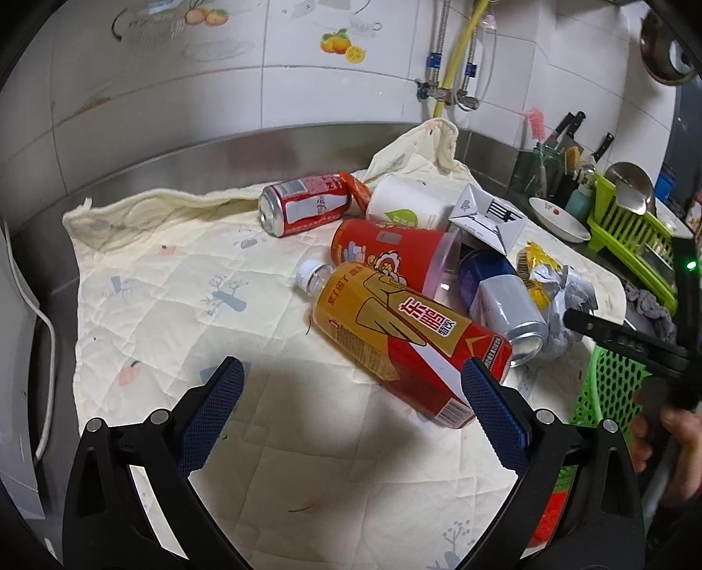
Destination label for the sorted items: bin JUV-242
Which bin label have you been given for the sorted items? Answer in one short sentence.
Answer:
The sorted items should go to bin JUV-242.
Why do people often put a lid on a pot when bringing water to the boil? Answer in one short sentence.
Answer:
A lid traps heat and steam, so the water boils sooner.
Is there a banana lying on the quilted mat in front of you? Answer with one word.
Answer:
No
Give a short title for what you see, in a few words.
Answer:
Empty drink containers on a quilted mat
what depth is the red cola can located at (302,204) at
Answer in mm. A rough figure will do. Reply in plain English.
Answer:
It's 308 mm away.
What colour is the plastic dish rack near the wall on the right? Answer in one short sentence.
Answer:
The dish rack is green.
